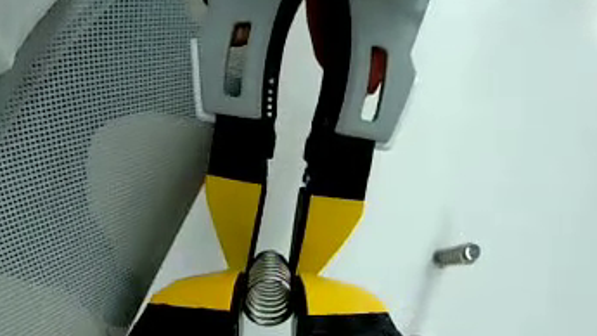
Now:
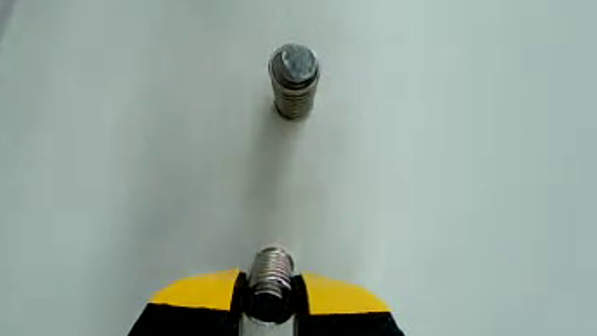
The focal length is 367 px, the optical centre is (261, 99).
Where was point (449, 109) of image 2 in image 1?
[511, 266]
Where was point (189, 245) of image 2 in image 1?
hidden
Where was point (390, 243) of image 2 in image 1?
[470, 334]
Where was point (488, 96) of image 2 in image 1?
[533, 259]
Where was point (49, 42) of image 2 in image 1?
[284, 186]
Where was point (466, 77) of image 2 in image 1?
[524, 248]
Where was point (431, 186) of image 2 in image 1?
[496, 306]
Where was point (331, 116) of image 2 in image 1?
[455, 265]
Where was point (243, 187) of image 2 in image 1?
[404, 299]
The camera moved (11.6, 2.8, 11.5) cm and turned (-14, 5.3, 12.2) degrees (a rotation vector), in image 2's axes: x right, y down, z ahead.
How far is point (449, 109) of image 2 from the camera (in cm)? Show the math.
Same point in image 1: (511, 266)
Lens distortion: too large to triangulate
Depth ≈ 15.6 cm
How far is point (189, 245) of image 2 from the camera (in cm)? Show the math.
Same point in image 1: hidden, so can't triangulate
Depth ≈ 15.2 cm
